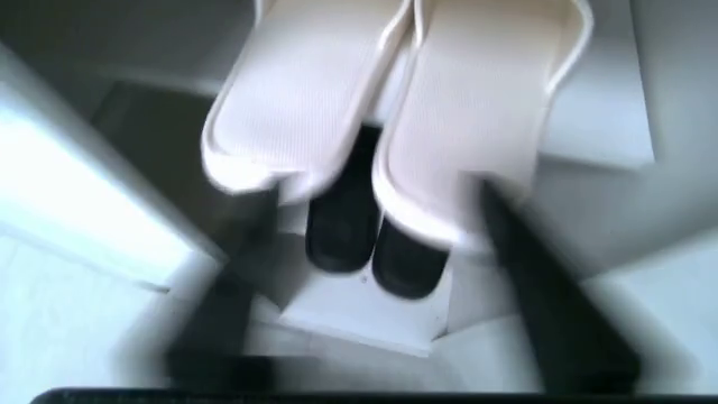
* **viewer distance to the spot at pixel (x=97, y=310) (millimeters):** 790
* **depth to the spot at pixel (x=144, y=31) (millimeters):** 274
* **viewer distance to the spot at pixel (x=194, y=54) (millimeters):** 270
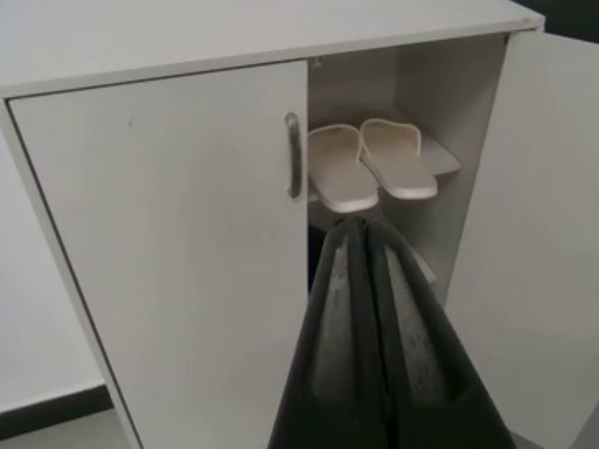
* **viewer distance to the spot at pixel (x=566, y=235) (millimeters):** 678
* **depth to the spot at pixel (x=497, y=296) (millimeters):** 787
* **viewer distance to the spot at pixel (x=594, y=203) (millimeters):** 636
